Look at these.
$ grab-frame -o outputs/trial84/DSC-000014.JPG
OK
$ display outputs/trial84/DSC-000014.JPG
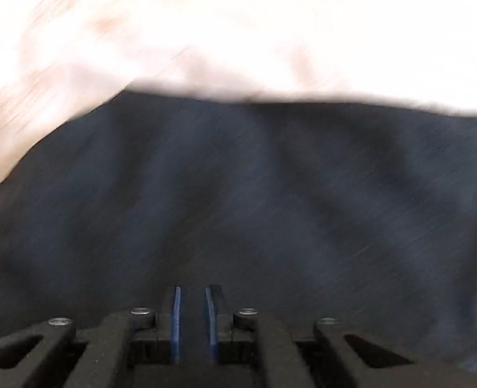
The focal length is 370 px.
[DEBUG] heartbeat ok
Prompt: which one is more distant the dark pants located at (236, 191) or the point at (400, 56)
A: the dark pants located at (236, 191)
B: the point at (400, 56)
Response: B

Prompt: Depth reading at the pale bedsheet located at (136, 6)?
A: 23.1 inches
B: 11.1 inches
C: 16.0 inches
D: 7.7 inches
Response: B

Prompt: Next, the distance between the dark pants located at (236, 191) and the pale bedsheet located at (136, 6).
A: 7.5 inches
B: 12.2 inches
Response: A

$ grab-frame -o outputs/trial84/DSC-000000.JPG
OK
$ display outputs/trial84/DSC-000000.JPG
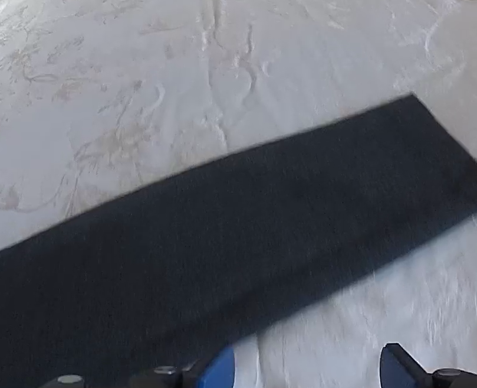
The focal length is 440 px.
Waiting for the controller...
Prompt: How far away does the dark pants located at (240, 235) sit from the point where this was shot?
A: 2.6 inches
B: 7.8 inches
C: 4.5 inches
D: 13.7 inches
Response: D

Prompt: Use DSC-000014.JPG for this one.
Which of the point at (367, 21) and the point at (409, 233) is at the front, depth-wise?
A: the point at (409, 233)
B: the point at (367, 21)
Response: A

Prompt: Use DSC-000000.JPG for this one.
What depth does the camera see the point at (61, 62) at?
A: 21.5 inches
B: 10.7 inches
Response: A

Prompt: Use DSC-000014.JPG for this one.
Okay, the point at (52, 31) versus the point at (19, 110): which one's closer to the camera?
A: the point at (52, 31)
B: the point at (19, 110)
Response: B

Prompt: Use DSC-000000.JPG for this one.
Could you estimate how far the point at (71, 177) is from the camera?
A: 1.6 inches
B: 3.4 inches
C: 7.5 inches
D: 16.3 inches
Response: D

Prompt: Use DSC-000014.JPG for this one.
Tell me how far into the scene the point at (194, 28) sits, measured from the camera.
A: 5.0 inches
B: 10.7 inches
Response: B

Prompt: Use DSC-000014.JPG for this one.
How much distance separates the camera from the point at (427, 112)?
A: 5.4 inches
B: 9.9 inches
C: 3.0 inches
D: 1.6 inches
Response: B

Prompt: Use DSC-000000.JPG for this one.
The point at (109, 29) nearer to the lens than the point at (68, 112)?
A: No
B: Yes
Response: A

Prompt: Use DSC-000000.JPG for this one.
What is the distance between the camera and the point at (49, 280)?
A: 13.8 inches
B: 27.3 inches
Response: A

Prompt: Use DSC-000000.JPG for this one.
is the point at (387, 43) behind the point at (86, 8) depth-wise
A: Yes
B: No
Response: B

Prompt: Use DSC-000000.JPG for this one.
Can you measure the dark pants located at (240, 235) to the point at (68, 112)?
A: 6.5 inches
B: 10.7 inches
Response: B

